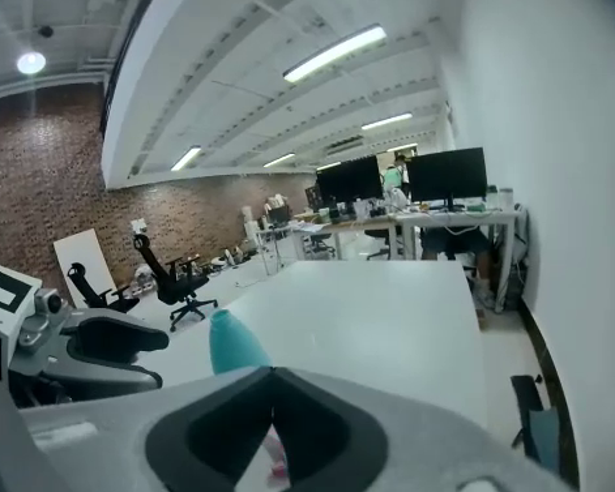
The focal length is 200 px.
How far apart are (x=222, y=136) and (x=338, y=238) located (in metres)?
3.19

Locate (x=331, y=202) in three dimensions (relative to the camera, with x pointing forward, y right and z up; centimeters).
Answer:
(176.2, 21.1, 38.3)

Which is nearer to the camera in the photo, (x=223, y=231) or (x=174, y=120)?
(x=174, y=120)

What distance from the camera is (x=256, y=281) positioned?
111.60 inches

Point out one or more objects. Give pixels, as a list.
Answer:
- teal spray bottle (235, 341)

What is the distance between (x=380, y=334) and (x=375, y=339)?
0.053ft

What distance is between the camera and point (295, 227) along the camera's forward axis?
1917mm

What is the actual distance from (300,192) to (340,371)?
230.42 inches

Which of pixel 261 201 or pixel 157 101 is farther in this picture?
pixel 261 201

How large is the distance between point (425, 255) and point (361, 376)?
5.477 ft

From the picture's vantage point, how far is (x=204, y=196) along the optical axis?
463.6 centimetres

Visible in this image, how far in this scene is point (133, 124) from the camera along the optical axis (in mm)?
1562

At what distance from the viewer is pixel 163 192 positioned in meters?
3.74

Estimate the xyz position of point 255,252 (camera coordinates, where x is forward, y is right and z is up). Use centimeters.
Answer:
(496.5, -134.3, -15.8)

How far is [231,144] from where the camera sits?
4141 millimetres

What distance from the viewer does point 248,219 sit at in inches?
223.44

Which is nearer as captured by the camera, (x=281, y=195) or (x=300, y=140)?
(x=300, y=140)

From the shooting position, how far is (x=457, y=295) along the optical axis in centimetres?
37.9
